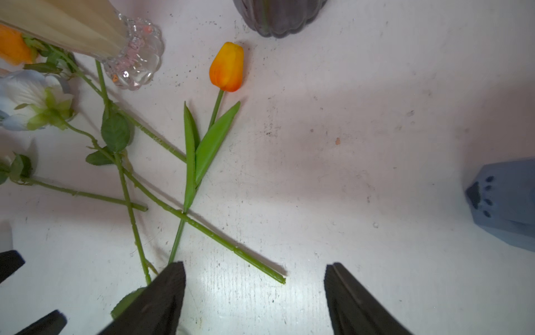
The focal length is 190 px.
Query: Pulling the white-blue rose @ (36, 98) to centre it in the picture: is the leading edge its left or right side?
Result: Right.
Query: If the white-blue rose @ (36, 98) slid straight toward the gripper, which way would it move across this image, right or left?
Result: Right.
